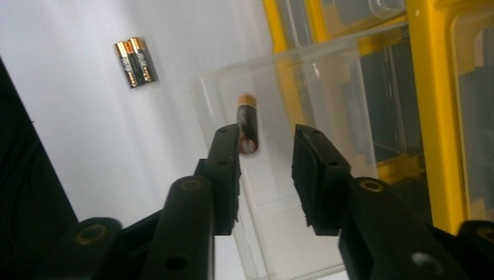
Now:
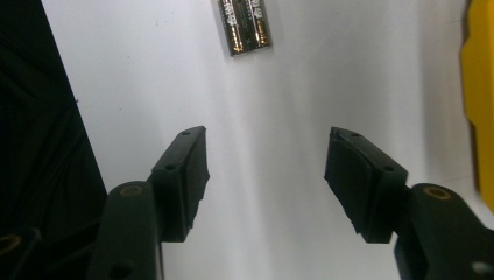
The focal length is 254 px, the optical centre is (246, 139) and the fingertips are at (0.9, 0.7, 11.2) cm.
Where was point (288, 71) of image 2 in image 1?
[170, 94]
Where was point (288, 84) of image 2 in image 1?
[171, 102]
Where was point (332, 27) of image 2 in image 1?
[194, 67]
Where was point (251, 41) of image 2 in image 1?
[141, 79]
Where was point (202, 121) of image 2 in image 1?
[120, 130]
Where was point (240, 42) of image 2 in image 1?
[135, 80]
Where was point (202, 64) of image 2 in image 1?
[114, 94]
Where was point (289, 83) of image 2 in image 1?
[172, 102]
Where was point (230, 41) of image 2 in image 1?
[129, 80]
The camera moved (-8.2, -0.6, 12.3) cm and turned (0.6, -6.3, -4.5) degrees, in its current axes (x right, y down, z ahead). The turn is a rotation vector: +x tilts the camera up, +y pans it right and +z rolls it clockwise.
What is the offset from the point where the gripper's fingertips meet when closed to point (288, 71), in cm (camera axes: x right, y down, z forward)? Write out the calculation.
Match in image 1: (170, 94)
Lens distortion: small
With the camera's turn undone = (170, 94) rotated by (-0.6, 6.3, 4.5) degrees = (203, 93)
Disparity in x = 203 − 288 = -85 px
Pixels from centre = 203 − 246 = -43 px
Depth = (focal length × move right − pixels from centre × move ahead) / disparity = (254 × (-8.2) − (-43) × 12.3) / (-85) = (-2082.8 − (-528.9)) / (-85) = -1553.9 / (-85) = 18.3 cm
Right of the camera = (x − centre x) × depth / focal length = (288 − 246) × 18.3 / 254 = 3.0 cm
Down from the camera = (y − centre y) × depth / focal length = (71 − 139) × 18.3 / 254 = -4.9 cm
Offset = (right, down, depth) − fingertips = (3.0, -4.9, 18.3) − (0.9, 0.7, 11.2) = (2.1, -5.6, 7.1) cm
Would closing now pinch that exact spot? no
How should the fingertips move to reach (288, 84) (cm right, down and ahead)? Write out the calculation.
Match in image 1: (171, 102)
Lens distortion: small
With the camera's turn undone = (171, 102) rotated by (-0.6, 6.3, 4.5) degrees = (204, 101)
Disparity in x = 204 − 288 = -84 px
Pixels from centre = 204 − 246 = -42 px
Depth = (focal length × move right − pixels from centre × move ahead) / disparity = (254 × (-8.2) − (-42) × 12.3) / (-84) = (-2082.8 − (-516.6)) / (-84) = -1566.2 / (-84) = 18.6 cm
Right of the camera = (x − centre x) × depth / focal length = (288 − 246) × 18.6 / 254 = 3.1 cm
Down from the camera = (y − centre y) × depth / focal length = (84 − 139) × 18.6 / 254 = -4.0 cm
Offset = (right, down, depth) − fingertips = (3.1, -4.0, 18.6) − (0.9, 0.7, 11.2) = (2.2, -4.7, 7.4) cm
Would closing now pinch that exact spot? no
